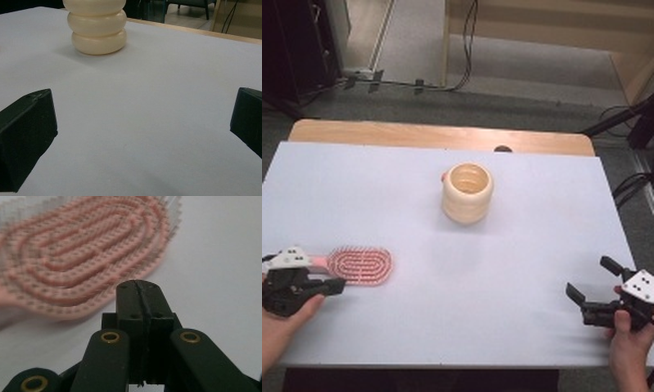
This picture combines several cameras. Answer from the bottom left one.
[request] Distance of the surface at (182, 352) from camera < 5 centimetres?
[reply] no
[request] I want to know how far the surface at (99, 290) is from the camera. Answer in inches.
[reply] Approximately 5.6 inches.
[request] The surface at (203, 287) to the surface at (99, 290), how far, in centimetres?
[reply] About 8.0 centimetres apart.
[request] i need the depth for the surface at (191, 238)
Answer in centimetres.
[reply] Estimated at 19.5 centimetres.
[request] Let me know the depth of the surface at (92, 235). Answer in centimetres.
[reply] 15.0 centimetres, roughly.
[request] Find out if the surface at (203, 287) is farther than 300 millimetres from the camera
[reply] no
